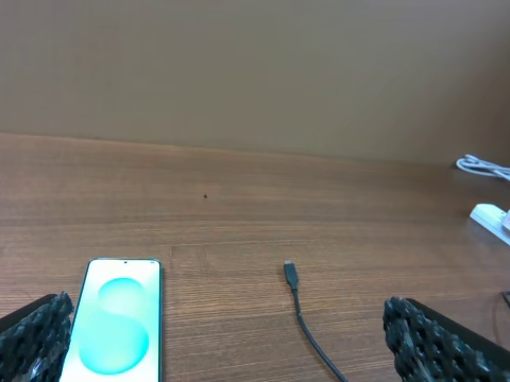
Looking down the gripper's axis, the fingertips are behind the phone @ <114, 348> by 10.9cm.
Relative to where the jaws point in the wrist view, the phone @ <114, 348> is 14.8cm down.
